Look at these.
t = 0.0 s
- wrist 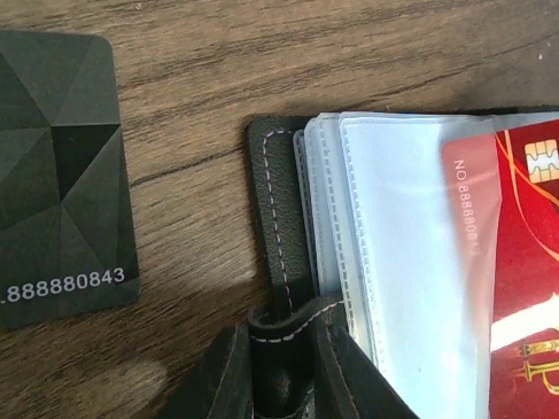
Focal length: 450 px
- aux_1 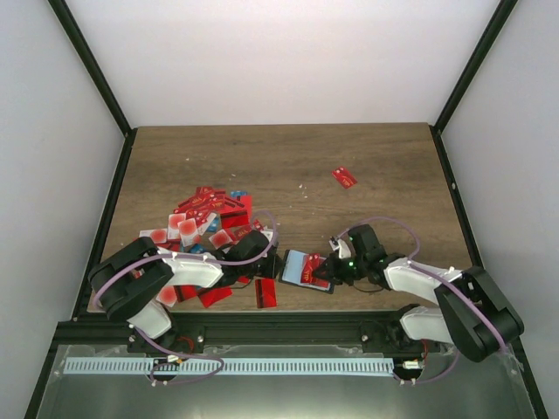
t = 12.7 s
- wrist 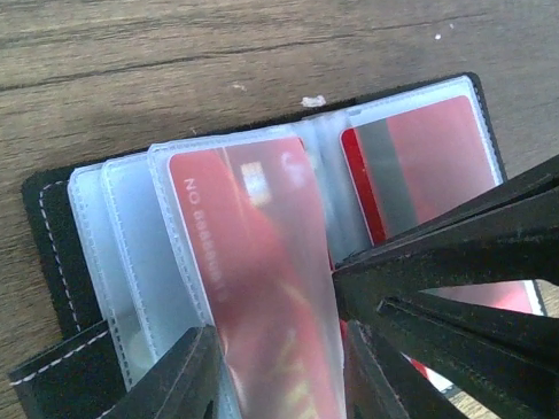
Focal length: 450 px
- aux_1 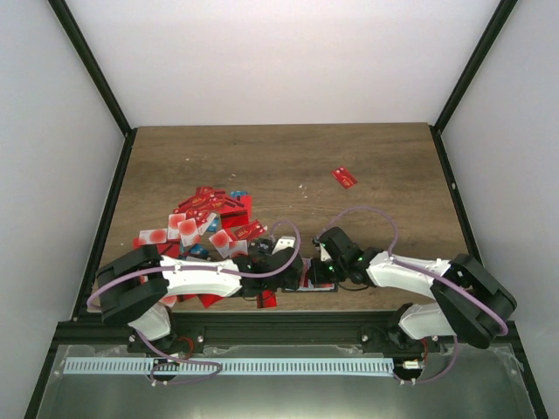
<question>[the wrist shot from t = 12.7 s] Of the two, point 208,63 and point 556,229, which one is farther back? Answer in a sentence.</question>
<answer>Point 208,63, it's more distant.</answer>
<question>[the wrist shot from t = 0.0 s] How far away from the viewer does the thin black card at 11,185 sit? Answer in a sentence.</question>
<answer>The depth is 8.0 cm.</answer>
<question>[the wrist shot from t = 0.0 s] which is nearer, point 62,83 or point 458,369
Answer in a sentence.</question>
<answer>Pretty sure it's point 62,83.</answer>
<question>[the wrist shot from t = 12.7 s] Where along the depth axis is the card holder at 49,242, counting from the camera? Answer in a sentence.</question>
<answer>The camera is 11.3 cm from the card holder at 49,242.</answer>
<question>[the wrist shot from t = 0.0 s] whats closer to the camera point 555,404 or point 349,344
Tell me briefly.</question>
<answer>Should be point 349,344.</answer>
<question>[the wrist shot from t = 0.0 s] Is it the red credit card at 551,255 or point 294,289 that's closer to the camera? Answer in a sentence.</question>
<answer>The closer one is point 294,289.</answer>
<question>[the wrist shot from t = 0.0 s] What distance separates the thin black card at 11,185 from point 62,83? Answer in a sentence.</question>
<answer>My estimate is 2.2 cm.</answer>
